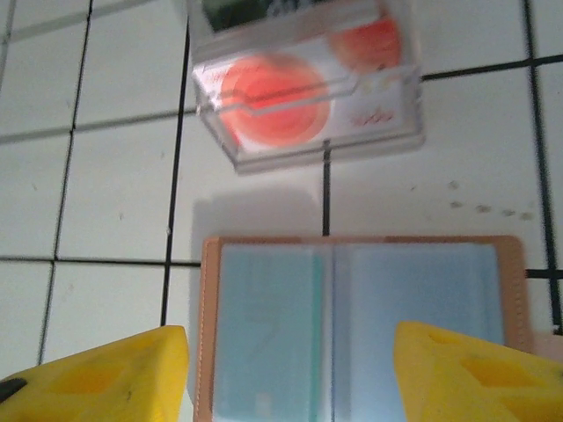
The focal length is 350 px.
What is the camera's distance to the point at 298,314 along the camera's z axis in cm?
17.5

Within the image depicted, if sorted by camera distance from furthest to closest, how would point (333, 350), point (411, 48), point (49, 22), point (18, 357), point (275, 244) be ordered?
point (49, 22)
point (18, 357)
point (275, 244)
point (333, 350)
point (411, 48)

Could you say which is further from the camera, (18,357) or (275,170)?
(18,357)

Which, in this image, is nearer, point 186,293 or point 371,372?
point 371,372

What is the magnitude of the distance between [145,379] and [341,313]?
0.115 meters

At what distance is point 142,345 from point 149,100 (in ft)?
0.685

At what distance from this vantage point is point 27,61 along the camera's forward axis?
0.300m

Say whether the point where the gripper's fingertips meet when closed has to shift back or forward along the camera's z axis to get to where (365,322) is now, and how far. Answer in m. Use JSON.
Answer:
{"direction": "forward", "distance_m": 0.071}

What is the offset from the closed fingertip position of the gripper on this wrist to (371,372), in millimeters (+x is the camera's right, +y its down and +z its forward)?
(40, 38, 66)

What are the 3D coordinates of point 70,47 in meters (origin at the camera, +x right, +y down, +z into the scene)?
(-0.174, -0.138, 0.284)

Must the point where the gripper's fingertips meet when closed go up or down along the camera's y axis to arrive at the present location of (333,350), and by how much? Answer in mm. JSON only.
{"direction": "down", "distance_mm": 31}

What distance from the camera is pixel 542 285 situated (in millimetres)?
148

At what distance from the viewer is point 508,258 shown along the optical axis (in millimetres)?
152

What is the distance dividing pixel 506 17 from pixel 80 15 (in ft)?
1.015

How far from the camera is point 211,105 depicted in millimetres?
172

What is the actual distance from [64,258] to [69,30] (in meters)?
0.192

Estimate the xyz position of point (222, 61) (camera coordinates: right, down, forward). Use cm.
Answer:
(-2.6, -6.9, 15.5)

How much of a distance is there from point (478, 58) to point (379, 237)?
0.339 ft

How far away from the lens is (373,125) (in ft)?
0.560

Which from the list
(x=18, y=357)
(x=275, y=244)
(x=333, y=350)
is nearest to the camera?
(x=333, y=350)

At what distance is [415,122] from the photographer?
0.166 m

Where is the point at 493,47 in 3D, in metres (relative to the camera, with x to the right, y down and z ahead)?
(0.106, -0.084, 0.172)

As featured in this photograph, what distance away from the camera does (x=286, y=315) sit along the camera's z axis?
177mm

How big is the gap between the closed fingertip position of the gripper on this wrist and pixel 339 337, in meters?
0.082

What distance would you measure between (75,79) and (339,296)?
10.42 inches

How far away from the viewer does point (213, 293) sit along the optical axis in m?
0.195

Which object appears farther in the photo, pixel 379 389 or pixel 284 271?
pixel 284 271
